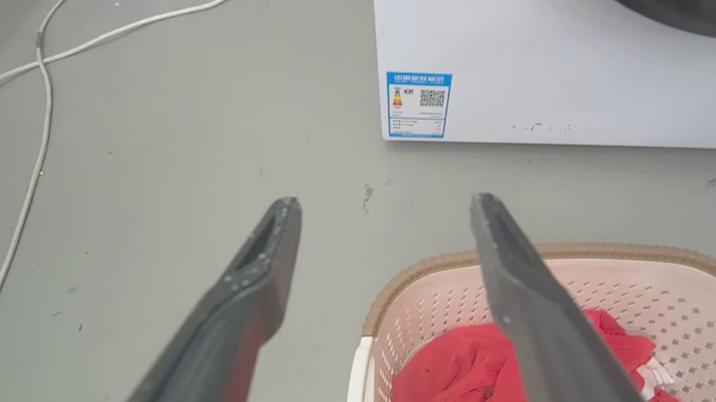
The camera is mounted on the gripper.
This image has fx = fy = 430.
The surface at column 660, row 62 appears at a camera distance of 39.1 cm.
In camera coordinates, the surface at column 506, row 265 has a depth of 8.0 cm.
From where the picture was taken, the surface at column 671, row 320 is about 35.1 cm away.
